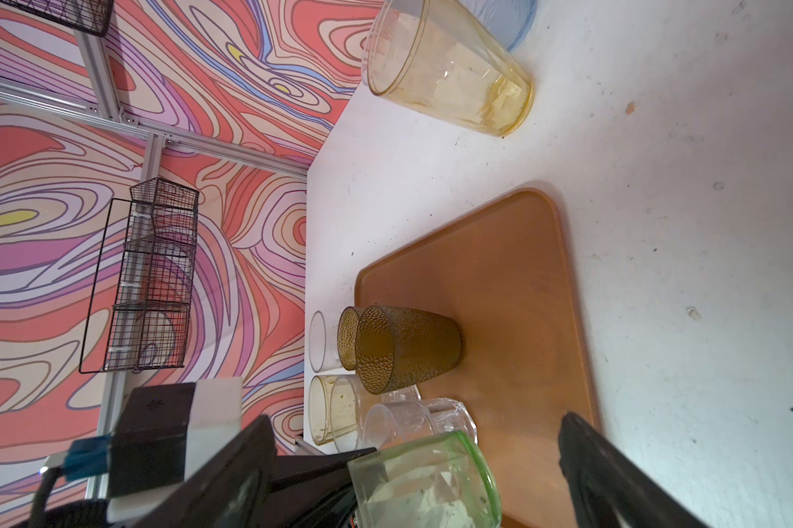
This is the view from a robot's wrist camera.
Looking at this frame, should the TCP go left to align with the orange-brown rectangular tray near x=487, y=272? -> no
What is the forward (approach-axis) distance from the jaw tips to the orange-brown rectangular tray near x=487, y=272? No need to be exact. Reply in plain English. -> The fingertips would draw even with the orange-brown rectangular tray near x=487, y=272 after a forward move of 20 centimetres.
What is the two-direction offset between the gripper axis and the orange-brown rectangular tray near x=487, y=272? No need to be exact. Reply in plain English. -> Aligning the claw with the orange-brown rectangular tray near x=487, y=272 in the end effector's frame takes 8 centimetres to the right and 6 centimetres down.
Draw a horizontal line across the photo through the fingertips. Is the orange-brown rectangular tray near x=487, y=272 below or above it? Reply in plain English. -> In the photo, the orange-brown rectangular tray near x=487, y=272 is above the fingertips.
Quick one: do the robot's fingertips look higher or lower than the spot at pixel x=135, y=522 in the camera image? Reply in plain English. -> In the camera image, the robot's fingertips appear higher than the spot at pixel x=135, y=522.
